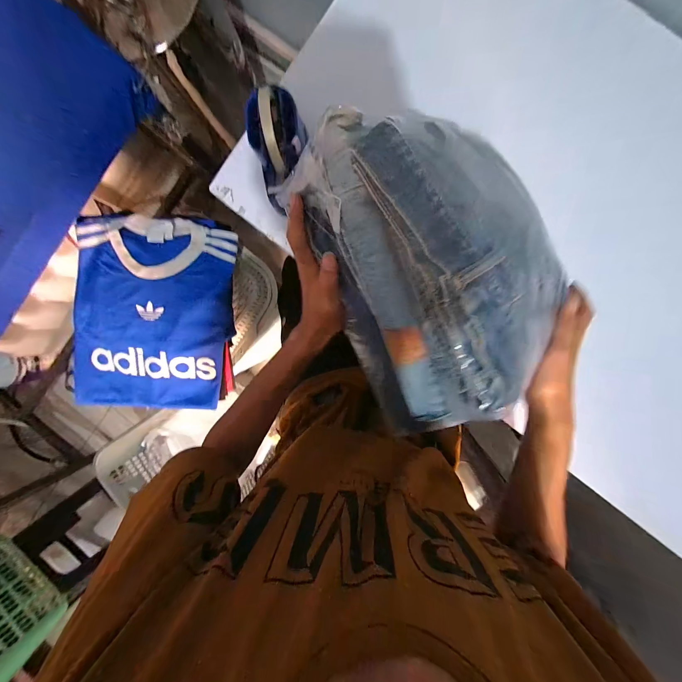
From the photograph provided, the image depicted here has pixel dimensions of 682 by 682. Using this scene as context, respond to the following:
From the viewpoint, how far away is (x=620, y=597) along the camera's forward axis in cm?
92.1

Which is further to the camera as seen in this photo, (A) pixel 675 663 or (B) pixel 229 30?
(A) pixel 675 663

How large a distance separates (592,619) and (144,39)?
3.674 feet

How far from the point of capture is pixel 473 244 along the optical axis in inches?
9.60

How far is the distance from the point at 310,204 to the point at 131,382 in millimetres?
522

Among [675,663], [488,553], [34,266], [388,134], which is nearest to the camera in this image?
[388,134]

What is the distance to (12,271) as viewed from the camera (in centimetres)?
46.3

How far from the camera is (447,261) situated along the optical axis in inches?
9.19

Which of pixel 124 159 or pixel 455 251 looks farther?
pixel 124 159

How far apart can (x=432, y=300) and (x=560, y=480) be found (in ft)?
0.919

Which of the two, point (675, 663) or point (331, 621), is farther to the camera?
point (675, 663)

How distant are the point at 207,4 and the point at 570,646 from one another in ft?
3.646

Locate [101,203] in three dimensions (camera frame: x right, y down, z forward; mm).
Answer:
(-906, -519, 1084)

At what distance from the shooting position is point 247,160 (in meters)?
0.497

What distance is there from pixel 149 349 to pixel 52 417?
3.973 feet

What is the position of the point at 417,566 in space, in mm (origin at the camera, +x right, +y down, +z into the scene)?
(58, 170, 216)

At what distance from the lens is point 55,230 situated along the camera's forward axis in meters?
0.496

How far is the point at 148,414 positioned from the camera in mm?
1035

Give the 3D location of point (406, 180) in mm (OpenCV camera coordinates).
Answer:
(52, -128, 229)

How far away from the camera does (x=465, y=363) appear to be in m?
0.245

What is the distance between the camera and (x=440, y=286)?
236mm

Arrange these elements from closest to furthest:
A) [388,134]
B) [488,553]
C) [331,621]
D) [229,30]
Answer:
[331,621], [388,134], [488,553], [229,30]

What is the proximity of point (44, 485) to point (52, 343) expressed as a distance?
57.3cm
